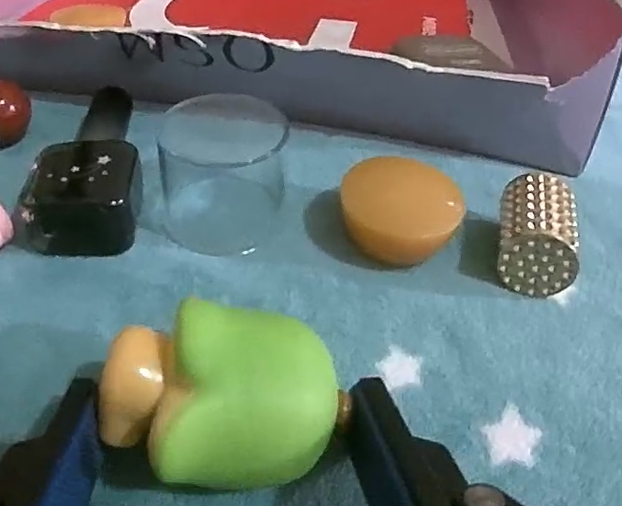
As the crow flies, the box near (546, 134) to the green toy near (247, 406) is 15.2 cm.
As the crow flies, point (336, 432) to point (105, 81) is 16.5 cm.
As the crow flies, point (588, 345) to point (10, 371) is 15.9 cm.
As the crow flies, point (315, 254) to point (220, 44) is 8.0 cm.
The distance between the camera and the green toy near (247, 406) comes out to 9.9 cm.
